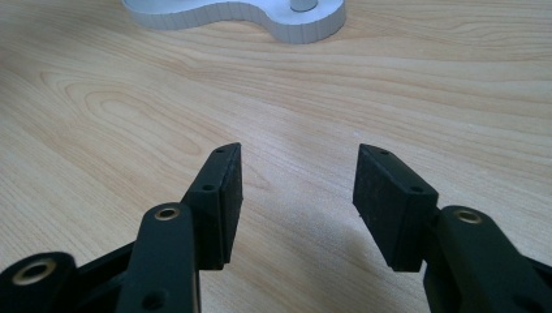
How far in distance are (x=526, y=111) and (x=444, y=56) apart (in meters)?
0.053

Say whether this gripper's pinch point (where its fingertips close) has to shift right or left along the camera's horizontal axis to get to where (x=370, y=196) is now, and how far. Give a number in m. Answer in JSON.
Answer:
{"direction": "right", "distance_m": 0.021}

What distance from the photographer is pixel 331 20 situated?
193 millimetres

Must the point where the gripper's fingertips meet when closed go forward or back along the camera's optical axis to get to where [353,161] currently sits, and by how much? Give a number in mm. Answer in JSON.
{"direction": "forward", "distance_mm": 27}

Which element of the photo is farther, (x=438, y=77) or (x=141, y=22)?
(x=141, y=22)

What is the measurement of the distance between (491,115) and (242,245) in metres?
0.136

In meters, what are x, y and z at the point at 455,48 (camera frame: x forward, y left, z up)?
(0.170, -0.109, 0.065)

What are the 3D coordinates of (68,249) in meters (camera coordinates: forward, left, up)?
(0.141, 0.104, -0.047)

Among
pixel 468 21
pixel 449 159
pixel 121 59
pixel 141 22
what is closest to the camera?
pixel 449 159

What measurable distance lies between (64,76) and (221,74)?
149 millimetres

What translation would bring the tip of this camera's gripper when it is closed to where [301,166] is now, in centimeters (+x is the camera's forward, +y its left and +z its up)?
(3.1, -0.4, 0.1)

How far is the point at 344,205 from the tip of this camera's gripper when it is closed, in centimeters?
3.1

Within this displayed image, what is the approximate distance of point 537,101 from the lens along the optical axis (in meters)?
0.139

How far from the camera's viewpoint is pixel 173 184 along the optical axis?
0.499 feet

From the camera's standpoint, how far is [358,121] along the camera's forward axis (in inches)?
6.00

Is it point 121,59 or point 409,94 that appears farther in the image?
point 121,59

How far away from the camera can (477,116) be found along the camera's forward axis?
0.461 feet

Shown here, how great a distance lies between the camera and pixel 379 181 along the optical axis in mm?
82

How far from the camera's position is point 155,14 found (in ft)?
0.797

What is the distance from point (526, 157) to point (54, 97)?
0.308 meters

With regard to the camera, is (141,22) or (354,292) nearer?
(354,292)

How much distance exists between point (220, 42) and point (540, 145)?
0.679ft

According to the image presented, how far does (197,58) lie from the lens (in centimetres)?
21.7

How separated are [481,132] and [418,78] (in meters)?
0.046

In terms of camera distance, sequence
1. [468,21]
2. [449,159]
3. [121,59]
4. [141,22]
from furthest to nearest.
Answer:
1. [141,22]
2. [121,59]
3. [468,21]
4. [449,159]

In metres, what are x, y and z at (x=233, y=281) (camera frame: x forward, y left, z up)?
(0.118, 0.017, -0.052)

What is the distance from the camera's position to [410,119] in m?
0.147
